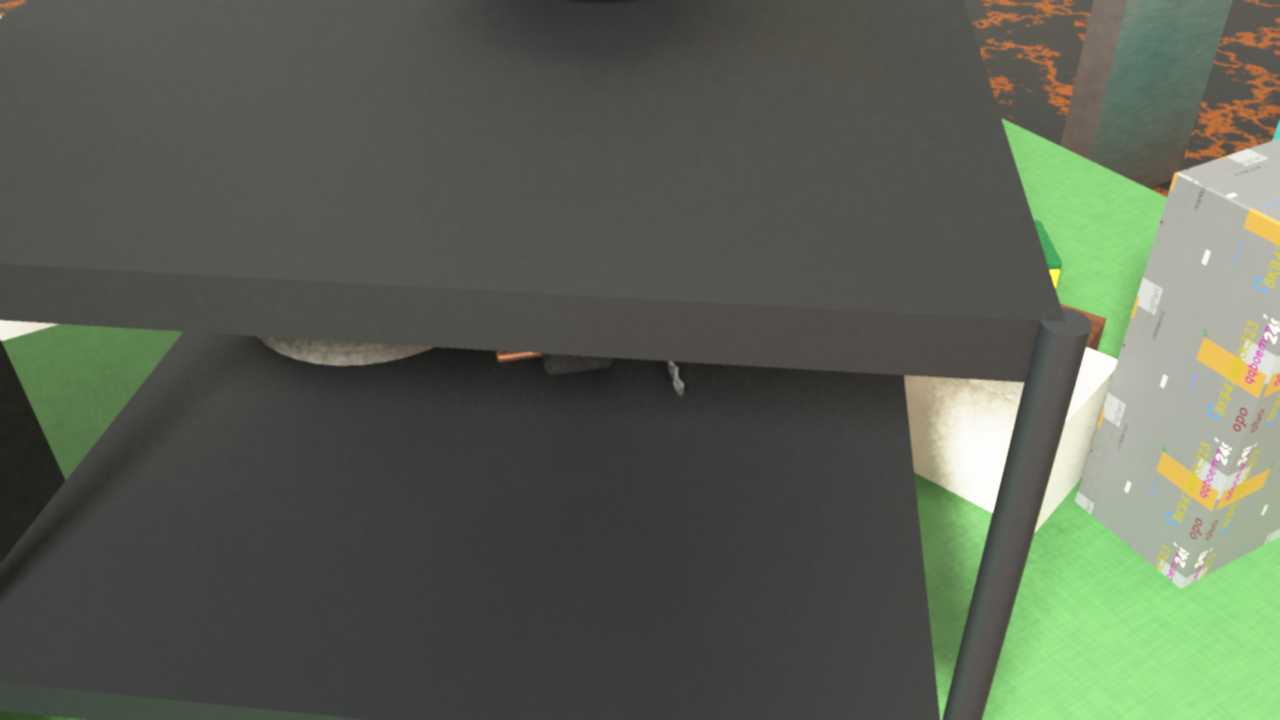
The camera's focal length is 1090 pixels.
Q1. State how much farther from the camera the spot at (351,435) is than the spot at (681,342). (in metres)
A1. 0.187 metres

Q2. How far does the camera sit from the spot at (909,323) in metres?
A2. 0.200 metres

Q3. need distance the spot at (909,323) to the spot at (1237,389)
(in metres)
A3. 0.341 metres

